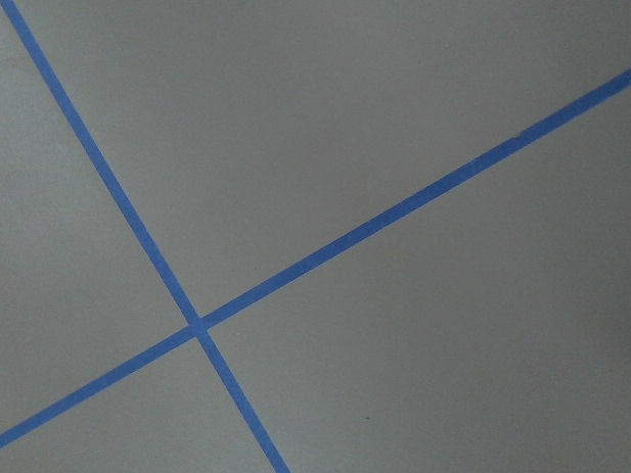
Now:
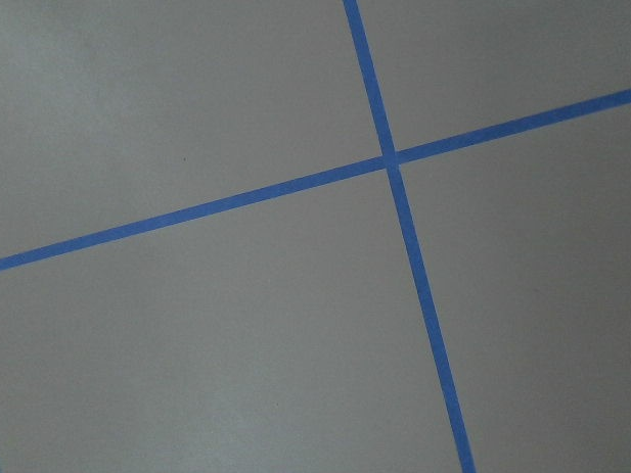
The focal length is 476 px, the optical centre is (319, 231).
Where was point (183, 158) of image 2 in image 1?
[11, 372]
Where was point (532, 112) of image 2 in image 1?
[312, 250]
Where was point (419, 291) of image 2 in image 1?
[263, 444]
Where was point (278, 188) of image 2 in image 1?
[105, 379]
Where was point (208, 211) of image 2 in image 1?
[49, 416]
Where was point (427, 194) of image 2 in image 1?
[241, 351]
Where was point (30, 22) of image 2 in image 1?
out of view
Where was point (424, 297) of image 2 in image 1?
[269, 448]
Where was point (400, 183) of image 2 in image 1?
[213, 346]
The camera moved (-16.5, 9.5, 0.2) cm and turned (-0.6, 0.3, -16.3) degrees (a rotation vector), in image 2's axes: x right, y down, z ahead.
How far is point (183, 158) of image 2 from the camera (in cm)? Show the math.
In image 1: (11, 372)
Lens distortion: small
Without the rotation = (11, 372) rotated by (0.6, -0.3, 16.3) degrees = (-18, 275)
Disparity in x = -18 - 183 = -201 px
Pixels from centre = -18 - 319 = -337 px
Depth = (focal length * move right - pixels from centre * move ahead) / disparity = (476 * (-16.5) - (-337) * 0.2) / (-201) = (-7854 - (-67.4)) / (-201) = -7786.6 / (-201) = 38.7 cm
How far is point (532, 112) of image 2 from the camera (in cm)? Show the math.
In image 1: (312, 250)
Lens distortion: small
Without the rotation = (312, 250) rotated by (0.6, -0.3, 16.3) degrees = (305, 242)
Disparity in x = 305 - 532 = -227 px
Pixels from centre = 305 - 319 = -14 px
Depth = (focal length * move right - pixels from centre * move ahead) / disparity = (476 * (-16.5) - (-14) * 0.2) / (-227) = (-7854 - (-2.8)) / (-227) = -7851.2 / (-227) = 34.6 cm
